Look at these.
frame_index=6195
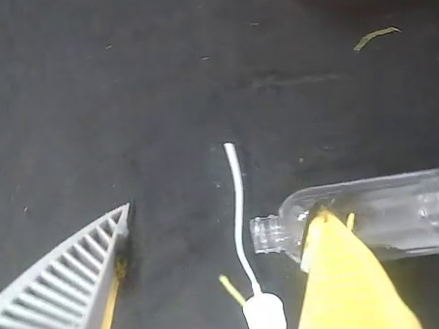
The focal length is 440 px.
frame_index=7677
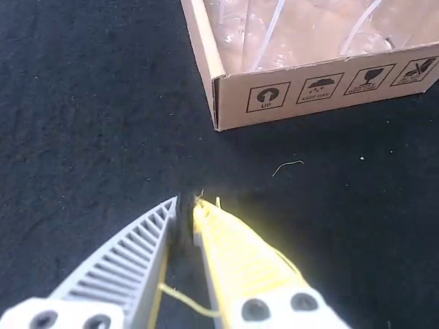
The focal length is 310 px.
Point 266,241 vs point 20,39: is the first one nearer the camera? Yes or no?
Yes
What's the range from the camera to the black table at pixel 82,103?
Roughly 22.8 centimetres
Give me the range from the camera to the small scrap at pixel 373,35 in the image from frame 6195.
Roughly 22.3 centimetres
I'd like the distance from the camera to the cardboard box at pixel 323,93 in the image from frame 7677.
Roughly 19.0 centimetres
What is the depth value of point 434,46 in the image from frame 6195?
Roughly 22.6 centimetres
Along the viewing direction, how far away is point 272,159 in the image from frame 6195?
Roughly 24.2 centimetres
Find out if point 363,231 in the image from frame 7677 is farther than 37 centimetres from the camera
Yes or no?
No
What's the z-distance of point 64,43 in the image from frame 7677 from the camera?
Roughly 26.0 centimetres
